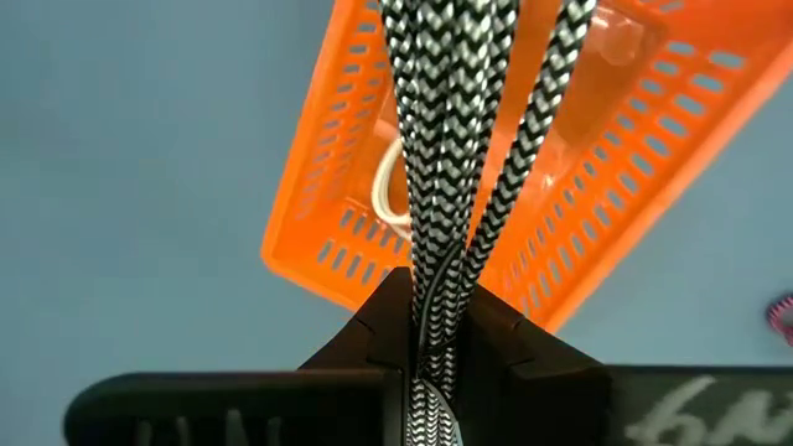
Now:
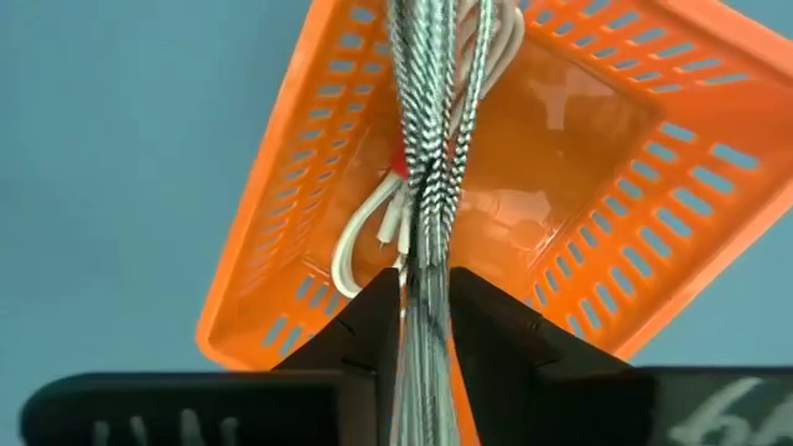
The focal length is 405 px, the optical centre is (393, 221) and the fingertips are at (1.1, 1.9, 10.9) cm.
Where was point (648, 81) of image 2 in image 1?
[653, 1]
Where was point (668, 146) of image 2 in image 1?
[671, 61]
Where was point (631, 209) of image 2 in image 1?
[637, 122]
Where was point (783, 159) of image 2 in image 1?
[765, 52]
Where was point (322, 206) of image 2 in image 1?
[360, 144]
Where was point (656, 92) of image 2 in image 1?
[661, 11]
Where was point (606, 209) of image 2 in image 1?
[617, 127]
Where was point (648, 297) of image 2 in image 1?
[649, 191]
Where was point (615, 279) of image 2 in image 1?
[623, 183]
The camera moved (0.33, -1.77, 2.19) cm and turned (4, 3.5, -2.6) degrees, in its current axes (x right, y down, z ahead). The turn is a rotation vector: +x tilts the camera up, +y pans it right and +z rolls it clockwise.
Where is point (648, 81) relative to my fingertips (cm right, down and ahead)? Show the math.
Same point in image 1: (653, 1)
Lens distortion: small
Corrected for the turn = (653, 1) rotated by (-4, -3.5, 2.6) degrees = (620, 54)
Shift in x = 620 - 648 = -28 px
Pixels from centre = 620 - 393 = 227 px
Depth = (focal length * move right - pixels from centre * move ahead) / shift = (405 * 0.33 - 227 * 2.19) / (-28) = (133.65 - 497.13) / (-28) = -363.48 / (-28) = 13.0 cm
Right of the camera ~ 8.3 cm
Down from the camera ~ -4.6 cm
From the fingertips = (right, down, depth) - fingertips = (8.3, -4.6, 13.0) - (1.1, 1.9, 10.9) = (7.2, -6.5, 2.1) cm
Would the fingertips close on that exact spot? no
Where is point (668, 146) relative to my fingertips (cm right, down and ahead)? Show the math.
Same point in image 1: (671, 61)
Lens distortion: small
Corrected for the turn = (671, 61) rotated by (-4, -3.5, 2.6) degrees = (636, 110)
Shift in y = 110 - 146 = -36 px
Pixels from centre = 110 - 221 = -111 px
Depth = (focal length * move down - pixels from centre * move ahead) / shift = (405 * (-1.77) - (-111) * 2.19) / (-36) = (-716.85 - (-243.09)) / (-36) = -473.76 / (-36) = 13.2 cm
Right of the camera = (x - centre x) * depth / focal length = (668 - 393) * 13.2 / 405 = 9.0 cm
Down from the camera = (y - centre y) * depth / focal length = (146 - 221) * 13.2 / 405 = -2.4 cm
From the fingertips = (right, down, depth) - fingertips = (9.0, -2.4, 13.2) - (1.1, 1.9, 10.9) = (7.9, -4.3, 2.3) cm
Would the fingertips close on that exact spot? no
